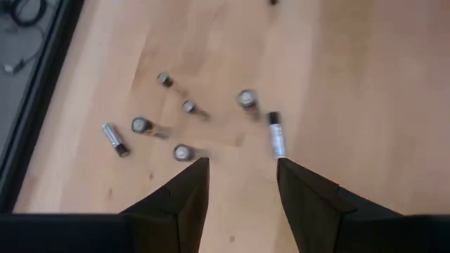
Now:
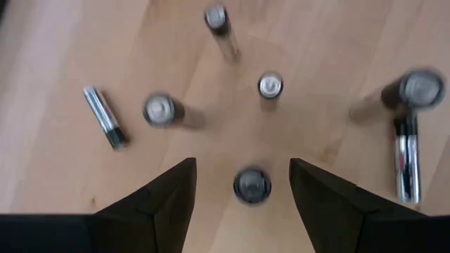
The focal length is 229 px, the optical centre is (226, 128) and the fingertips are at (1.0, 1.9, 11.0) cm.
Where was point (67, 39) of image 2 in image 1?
[91, 97]
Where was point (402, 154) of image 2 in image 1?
[271, 134]
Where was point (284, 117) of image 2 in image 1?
[213, 124]
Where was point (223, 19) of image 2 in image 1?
[165, 78]
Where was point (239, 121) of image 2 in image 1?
[190, 129]
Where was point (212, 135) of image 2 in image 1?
[176, 140]
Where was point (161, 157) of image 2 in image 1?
[148, 158]
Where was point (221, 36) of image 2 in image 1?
[169, 86]
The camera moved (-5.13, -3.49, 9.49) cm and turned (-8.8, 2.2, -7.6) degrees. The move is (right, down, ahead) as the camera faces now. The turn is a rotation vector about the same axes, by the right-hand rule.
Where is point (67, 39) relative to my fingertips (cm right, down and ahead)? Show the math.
In image 1: (91, 97)
Lens distortion: small
With the camera's turn undone = (91, 97) rotated by (8.8, -2.2, 7.6) degrees = (81, 39)
Shift in x = 81 - 67 = 14 px
Pixels from centre = 81 - 226 = -145 px
Depth = (focal length · move right - pixels from centre · move ahead) / shift = (229 · (-5.13) - (-145) · 9.49) / 14 = (-1174.77 - (-1376.05)) / 14 = 201.28 / 14 = 14.4 cm
Right of the camera ≈ -10.2 cm
Down from the camera ≈ -5.8 cm
Offset = (right, down, depth) - fingertips = (-10.2, -5.8, 14.4) - (1.0, 1.9, 11.0) = (-11.2, -7.7, 3.4) cm
Between the fingers? no
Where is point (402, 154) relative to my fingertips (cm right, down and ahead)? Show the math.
In image 1: (271, 134)
Lens distortion: small
With the camera's turn undone = (271, 134) rotated by (8.8, -2.2, 7.6) degrees = (263, 104)
Shift in x = 263 - 402 = -139 px
Pixels from centre = 263 - 226 = 37 px
Depth = (focal length · move right - pixels from centre · move ahead) / shift = (229 · (-5.13) - 37 · 9.49) / (-139) = (-1174.77 - 351.13) / (-139) = -1525.9 / (-139) = 11.0 cm
Right of the camera = (x - centre x) · depth / focal length = (402 - 226) · 11.0 / 229 = 8.5 cm
Down from the camera = (y - centre y) · depth / focal length = (154 - 128) · 11.0 / 229 = 1.2 cm
Offset = (right, down, depth) - fingertips = (8.5, 1.2, 11.0) - (1.0, 1.9, 11.0) = (7.5, -0.7, 0.0) cm
Between the fingers? no
